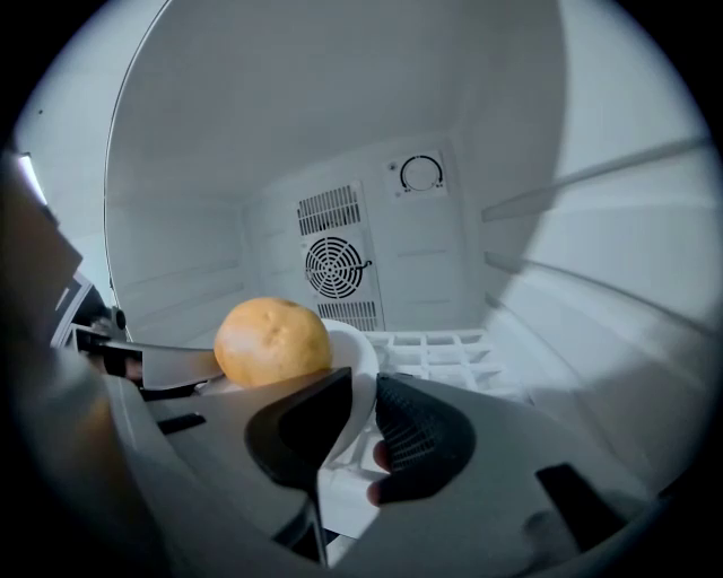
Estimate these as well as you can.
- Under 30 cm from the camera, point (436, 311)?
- yes
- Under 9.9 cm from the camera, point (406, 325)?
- no
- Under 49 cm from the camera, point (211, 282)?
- yes
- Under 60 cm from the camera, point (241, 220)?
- yes
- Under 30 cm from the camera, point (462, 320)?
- yes
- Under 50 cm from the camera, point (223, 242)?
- yes
